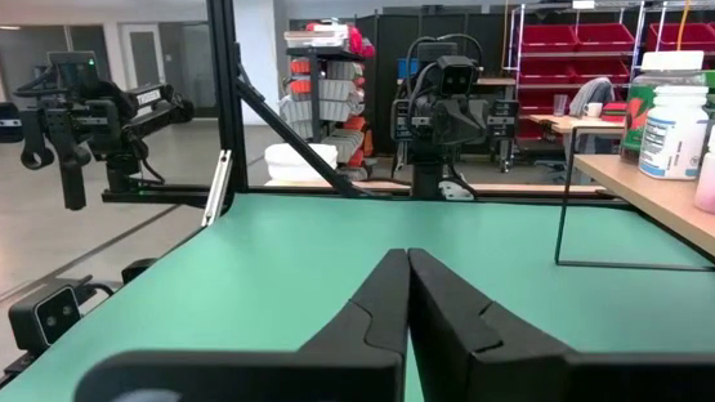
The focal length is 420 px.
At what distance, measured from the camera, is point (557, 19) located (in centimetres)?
399.8

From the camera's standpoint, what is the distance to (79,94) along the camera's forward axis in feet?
2.423

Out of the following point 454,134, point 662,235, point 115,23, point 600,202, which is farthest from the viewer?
point 115,23

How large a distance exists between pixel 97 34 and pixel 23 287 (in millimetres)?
3805

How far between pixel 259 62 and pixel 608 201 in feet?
16.827

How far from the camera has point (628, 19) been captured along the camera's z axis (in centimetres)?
390.8

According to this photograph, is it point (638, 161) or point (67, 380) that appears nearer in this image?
point (67, 380)

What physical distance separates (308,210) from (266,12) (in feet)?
16.725

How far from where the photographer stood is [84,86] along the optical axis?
739 mm

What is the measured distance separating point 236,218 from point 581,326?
526mm

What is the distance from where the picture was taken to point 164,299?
46.4 centimetres

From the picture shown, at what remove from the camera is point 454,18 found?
4.160 m

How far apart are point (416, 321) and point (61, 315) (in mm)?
431

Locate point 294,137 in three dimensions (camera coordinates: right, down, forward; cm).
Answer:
(-11.4, -11.5, 75.2)

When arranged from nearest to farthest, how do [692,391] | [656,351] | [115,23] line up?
[692,391] < [656,351] < [115,23]

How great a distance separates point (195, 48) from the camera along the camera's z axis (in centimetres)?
485.0

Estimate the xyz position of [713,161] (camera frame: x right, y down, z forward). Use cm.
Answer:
(24.9, -2.8, 28.4)

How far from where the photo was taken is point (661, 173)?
37.6 centimetres

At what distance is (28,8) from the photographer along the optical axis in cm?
466.8

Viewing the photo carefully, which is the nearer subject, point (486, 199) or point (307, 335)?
point (307, 335)

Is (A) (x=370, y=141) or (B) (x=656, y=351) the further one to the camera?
(A) (x=370, y=141)

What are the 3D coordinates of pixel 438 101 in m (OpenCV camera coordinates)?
(0.111, -0.137, 0.567)

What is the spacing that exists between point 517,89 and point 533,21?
784 mm
